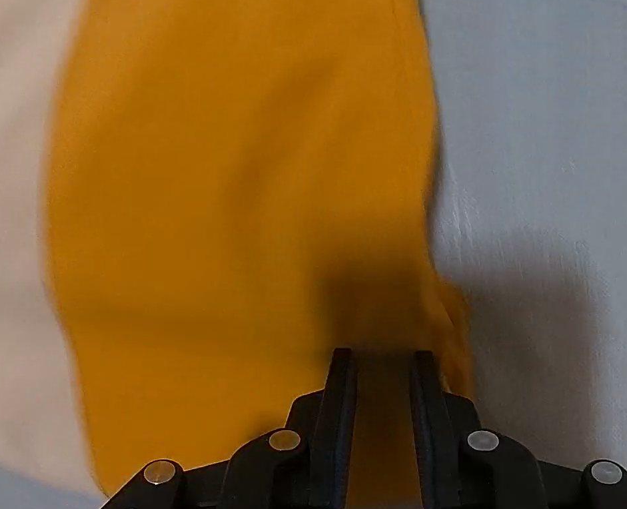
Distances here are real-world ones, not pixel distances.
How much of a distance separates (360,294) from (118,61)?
143 millimetres

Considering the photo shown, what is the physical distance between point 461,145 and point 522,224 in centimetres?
3.6

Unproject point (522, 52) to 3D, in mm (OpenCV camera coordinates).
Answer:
(84, -85, 140)

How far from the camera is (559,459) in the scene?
11.8 cm

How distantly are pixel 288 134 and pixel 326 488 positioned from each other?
112mm

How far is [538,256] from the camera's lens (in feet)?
0.424

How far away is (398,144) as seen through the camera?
13.7 cm

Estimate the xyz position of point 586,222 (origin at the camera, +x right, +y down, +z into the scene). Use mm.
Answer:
(101, -12, 128)

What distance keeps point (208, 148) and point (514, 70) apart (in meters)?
0.123

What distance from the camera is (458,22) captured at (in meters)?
0.145

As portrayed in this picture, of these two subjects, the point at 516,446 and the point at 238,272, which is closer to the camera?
the point at 516,446

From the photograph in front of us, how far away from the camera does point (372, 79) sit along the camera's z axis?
0.139 metres

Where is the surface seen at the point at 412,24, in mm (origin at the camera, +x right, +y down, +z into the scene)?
(36, -91, 141)

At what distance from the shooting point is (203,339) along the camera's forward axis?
13.3 cm

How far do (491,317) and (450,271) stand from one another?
0.021 m

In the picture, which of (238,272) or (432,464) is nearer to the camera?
(432,464)

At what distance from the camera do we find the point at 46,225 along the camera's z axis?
147 mm

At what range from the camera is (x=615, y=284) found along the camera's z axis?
0.124 m

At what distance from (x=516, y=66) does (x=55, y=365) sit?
222 millimetres

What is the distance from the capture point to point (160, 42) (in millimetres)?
151
